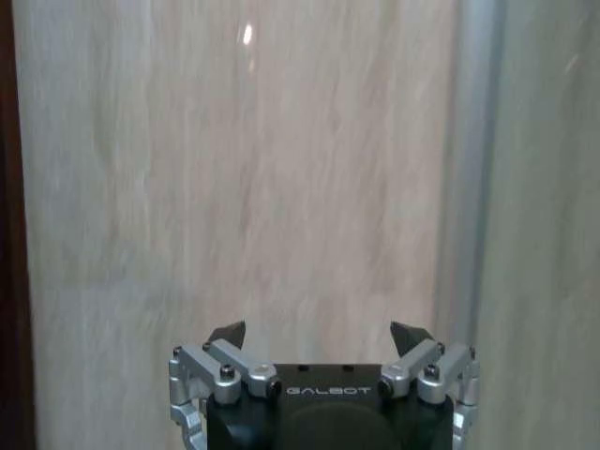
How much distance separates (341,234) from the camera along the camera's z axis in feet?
1.23

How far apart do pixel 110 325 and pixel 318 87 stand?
0.33m

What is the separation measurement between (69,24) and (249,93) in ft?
0.65

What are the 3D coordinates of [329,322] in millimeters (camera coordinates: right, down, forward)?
(34, 86, 384)

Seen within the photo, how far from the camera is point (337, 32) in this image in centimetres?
35.2

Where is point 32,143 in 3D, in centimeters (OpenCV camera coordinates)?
(-30.1, -7.4, 33.9)

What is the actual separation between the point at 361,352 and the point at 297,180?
18.2 centimetres

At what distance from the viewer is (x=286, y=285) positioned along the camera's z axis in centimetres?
37.6

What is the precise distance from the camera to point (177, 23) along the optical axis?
0.34m

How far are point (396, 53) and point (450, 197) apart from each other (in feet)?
0.48

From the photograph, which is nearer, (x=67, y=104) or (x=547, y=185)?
(x=67, y=104)

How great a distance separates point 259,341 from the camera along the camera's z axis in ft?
1.25

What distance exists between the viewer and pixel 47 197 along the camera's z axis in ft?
1.14

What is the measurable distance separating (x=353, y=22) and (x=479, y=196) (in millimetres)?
220

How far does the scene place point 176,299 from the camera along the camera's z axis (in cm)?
36.8

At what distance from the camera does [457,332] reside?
15.57 inches

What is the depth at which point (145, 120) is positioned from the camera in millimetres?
346

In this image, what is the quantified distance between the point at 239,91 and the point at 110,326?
0.26m

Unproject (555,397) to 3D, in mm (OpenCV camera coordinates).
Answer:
(348, 171, 419)
